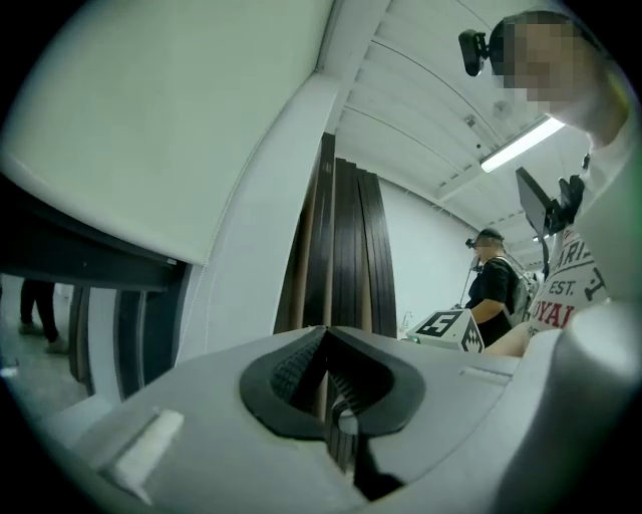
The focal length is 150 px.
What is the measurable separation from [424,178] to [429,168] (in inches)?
8.35

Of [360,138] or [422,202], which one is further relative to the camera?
[422,202]

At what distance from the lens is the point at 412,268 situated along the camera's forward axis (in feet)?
6.01

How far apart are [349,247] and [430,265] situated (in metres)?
2.07

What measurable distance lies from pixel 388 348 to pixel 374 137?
2.20 m

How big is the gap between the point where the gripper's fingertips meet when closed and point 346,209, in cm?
50.0

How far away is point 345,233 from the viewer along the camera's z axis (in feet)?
1.69

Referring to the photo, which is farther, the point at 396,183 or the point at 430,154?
the point at 396,183

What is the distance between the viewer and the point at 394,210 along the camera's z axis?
2038mm

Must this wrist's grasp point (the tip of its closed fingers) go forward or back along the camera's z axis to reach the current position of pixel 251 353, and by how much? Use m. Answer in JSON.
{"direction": "back", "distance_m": 0.042}

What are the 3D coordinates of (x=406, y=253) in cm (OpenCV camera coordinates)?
(112.5, -3.0, 186.4)

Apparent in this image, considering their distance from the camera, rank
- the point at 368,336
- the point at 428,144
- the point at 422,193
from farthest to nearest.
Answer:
the point at 422,193
the point at 428,144
the point at 368,336

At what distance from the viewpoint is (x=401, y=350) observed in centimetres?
6.6

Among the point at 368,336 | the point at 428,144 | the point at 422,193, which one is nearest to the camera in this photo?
the point at 368,336

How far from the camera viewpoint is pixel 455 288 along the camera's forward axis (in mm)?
1963

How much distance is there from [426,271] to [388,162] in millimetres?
1636

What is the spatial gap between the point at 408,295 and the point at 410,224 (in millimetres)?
1048

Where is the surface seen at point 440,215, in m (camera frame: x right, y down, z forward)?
(2.181, -0.743, 2.322)

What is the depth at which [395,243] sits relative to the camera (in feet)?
6.13

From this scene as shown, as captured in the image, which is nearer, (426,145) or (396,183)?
(426,145)

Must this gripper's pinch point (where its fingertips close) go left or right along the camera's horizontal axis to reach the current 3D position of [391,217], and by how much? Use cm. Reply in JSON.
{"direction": "right", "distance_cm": 96.4}

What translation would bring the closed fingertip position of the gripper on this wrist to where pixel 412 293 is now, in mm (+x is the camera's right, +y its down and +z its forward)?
(1145, 430, 1623)

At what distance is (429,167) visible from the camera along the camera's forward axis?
5.522ft

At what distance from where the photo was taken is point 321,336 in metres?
0.10

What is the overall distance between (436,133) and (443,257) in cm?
178.9

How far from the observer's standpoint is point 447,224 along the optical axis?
7.576 feet

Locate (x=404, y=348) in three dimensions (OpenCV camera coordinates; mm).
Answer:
(44, 50, 67)
